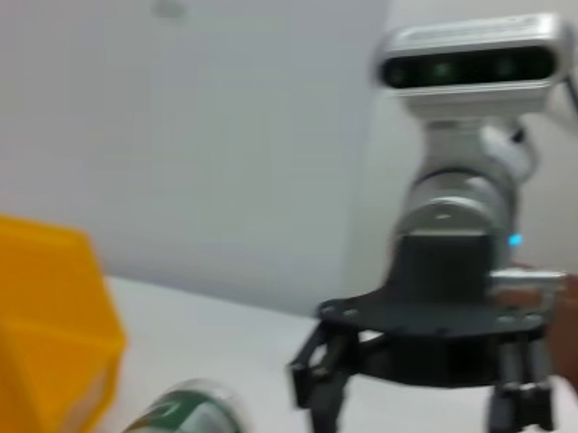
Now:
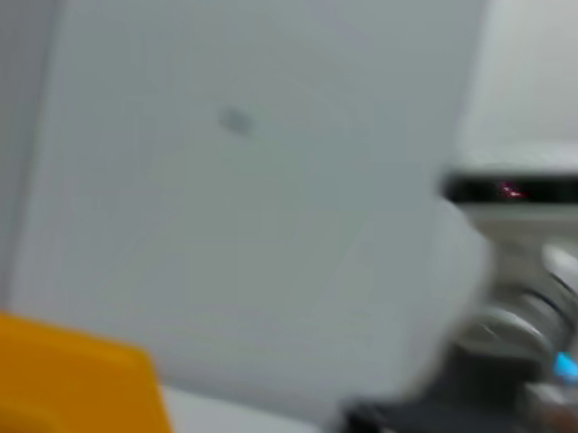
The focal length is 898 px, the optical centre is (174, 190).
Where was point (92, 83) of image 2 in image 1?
out of view
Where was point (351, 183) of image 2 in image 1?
[291, 69]
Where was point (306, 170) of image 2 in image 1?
[247, 56]
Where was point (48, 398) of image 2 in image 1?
out of view
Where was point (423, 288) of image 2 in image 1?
[362, 171]
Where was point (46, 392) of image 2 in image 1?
out of view
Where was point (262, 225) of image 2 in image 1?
[204, 113]
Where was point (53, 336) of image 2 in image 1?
out of view
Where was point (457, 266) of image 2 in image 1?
[398, 157]
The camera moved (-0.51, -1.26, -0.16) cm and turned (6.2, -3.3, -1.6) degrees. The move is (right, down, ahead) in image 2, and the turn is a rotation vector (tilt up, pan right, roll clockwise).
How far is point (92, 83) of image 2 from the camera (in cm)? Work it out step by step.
In image 1: out of view, so can't triangulate
Depth by eye ≈ 85.5 cm
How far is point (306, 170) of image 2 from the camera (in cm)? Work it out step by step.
In image 1: (247, 56)
Lens distortion: small
Corrected for the turn = (247, 56) rotated by (-6.2, 3.3, 1.6) degrees = (301, 156)
Shift in y = 156 - 170 = -14 px
Pixels from centre = 156 - 190 = -34 px
Depth = (focal length · move down - pixels from centre · move ahead) / shift = (898 · (-1.26) - (-34) · (-0.16)) / (-14) = (-1131.48 - 5.44) / (-14) = -1136.92 / (-14) = 81.2 cm
